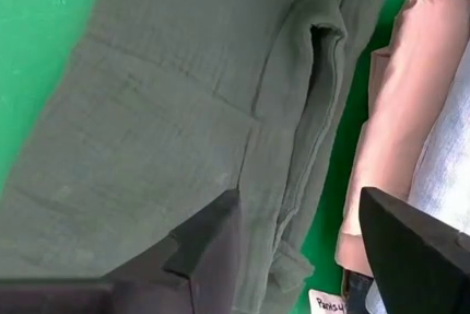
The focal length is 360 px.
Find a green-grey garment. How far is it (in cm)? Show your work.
Position in the image: (192, 112)
Opposite edges: (59, 85), (328, 158)
Span in pixels = √((328 − 59)² + (158 − 85)²) = 279 px
Real span ≈ 19.8 cm
Depth = focal length × real span / span in pixels = 360 × 19.8 / 279 = 25.5 cm
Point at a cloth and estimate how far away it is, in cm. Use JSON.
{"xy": [413, 67], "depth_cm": 28.7}
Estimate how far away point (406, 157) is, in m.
0.288
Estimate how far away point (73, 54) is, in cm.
21.8
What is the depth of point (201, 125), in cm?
26.1
